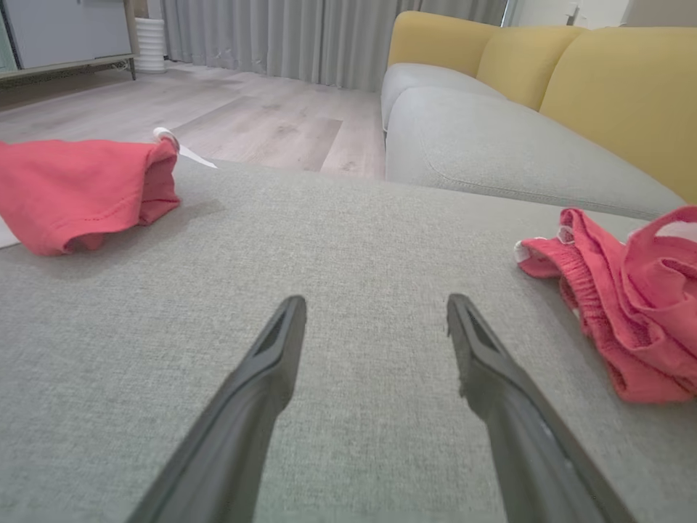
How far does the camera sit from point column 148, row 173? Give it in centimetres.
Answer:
The range from the camera to point column 148, row 173 is 25.8 cm.
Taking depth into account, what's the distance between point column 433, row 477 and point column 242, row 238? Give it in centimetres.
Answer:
The actual distance between point column 433, row 477 and point column 242, row 238 is close to 20.1 cm.
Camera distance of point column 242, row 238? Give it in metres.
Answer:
From where the picture was taken, point column 242, row 238 is about 0.267 m away.
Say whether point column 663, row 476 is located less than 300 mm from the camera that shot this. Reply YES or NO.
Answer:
YES
